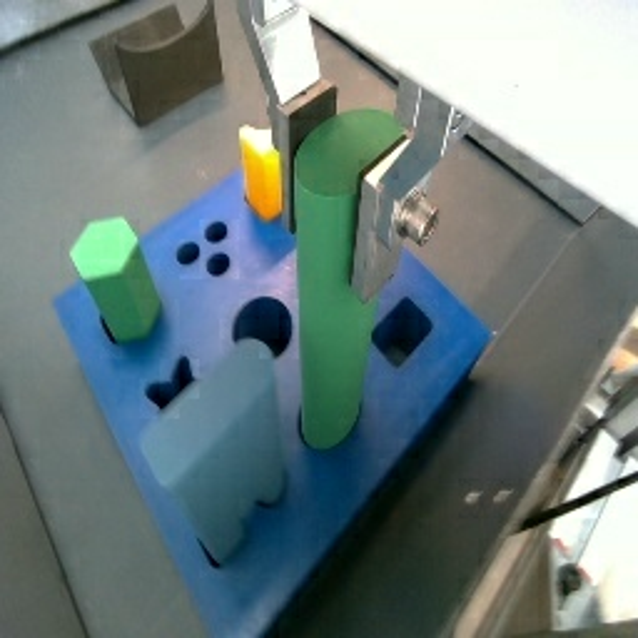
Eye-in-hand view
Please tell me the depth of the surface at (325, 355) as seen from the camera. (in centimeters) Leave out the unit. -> 17.4
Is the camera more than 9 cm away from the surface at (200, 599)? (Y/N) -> Y
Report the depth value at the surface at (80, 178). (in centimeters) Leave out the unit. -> 41.9
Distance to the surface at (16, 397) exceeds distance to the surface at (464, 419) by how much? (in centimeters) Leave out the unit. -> 5.3
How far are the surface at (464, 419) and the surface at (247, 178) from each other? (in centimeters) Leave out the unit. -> 21.2
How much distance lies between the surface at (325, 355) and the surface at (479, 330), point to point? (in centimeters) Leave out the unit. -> 15.7
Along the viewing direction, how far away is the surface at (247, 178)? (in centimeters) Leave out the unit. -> 31.6
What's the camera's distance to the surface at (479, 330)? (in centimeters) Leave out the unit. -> 28.0
